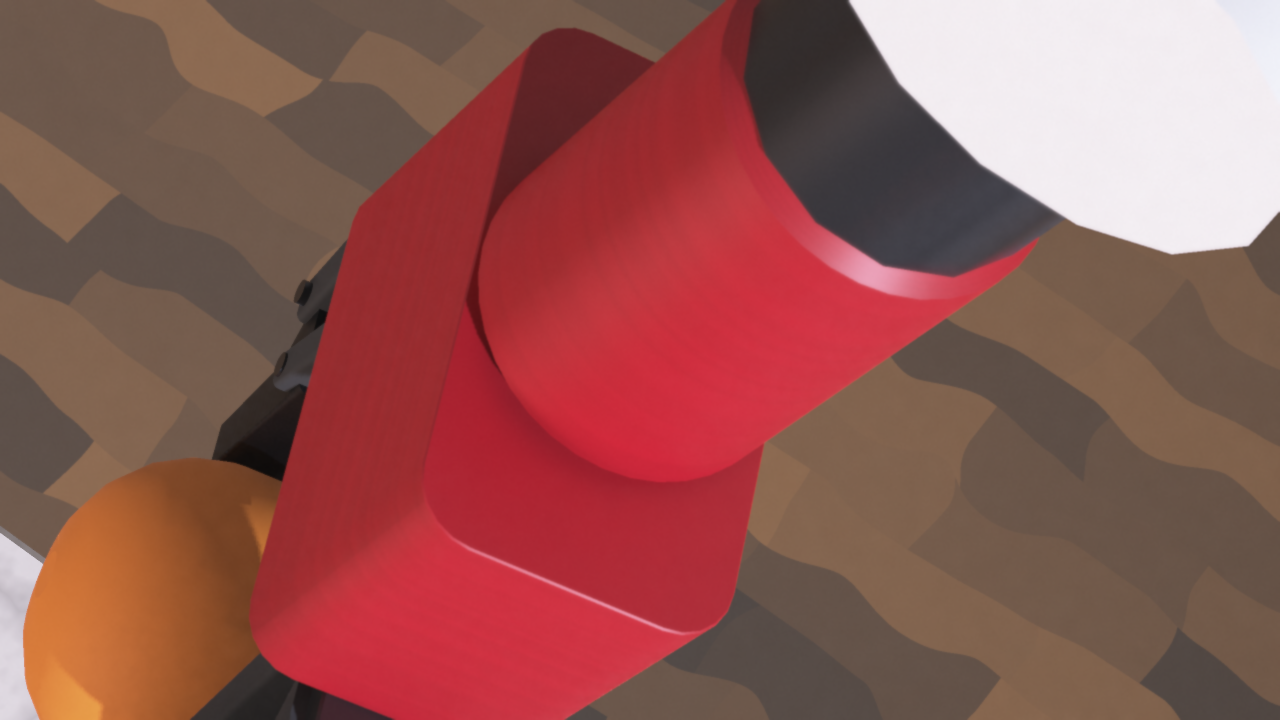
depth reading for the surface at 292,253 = 6.6 ft.
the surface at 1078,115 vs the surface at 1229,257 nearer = The surface at 1078,115.
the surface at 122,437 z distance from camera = 6.4 ft.
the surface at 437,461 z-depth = 1.8 ft.
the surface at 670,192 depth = 1.7 ft.
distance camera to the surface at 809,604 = 6.3 ft.
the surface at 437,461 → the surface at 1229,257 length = 4.9 ft.
